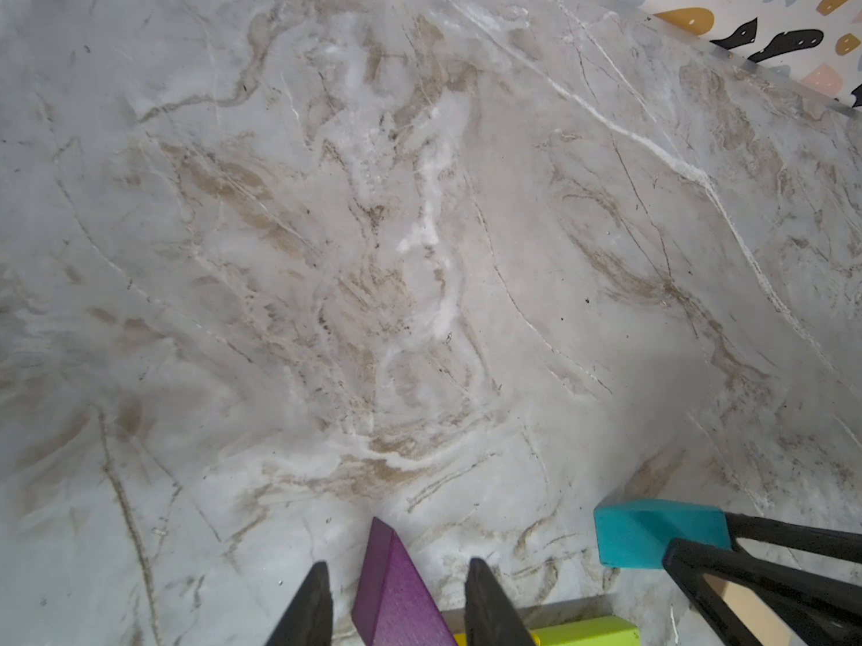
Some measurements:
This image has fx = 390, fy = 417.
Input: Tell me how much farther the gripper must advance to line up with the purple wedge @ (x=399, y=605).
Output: 2.9 cm along the approach axis.
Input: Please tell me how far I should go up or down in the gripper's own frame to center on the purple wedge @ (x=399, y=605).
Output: Go 5.5 cm down.
